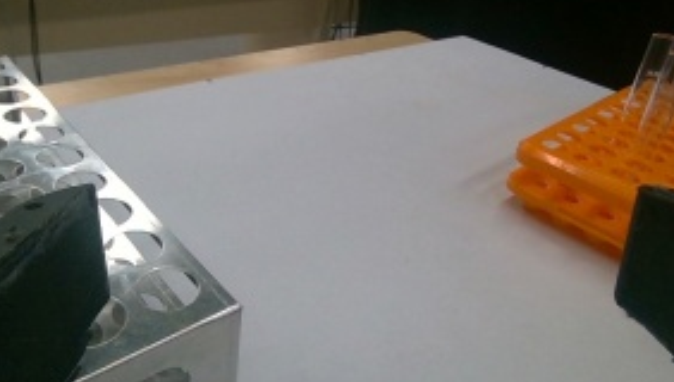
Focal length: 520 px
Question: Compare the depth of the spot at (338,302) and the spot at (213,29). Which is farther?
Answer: The spot at (213,29)

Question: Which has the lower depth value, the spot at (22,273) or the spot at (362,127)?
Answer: The spot at (22,273)

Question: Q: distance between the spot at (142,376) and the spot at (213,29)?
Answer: 173.6 cm

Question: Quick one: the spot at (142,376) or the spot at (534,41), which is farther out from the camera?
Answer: The spot at (534,41)

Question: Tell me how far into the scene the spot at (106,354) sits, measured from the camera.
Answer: 13.3 cm

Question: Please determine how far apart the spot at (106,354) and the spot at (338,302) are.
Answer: 14.6 cm

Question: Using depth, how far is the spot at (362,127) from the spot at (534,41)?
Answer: 103.0 cm

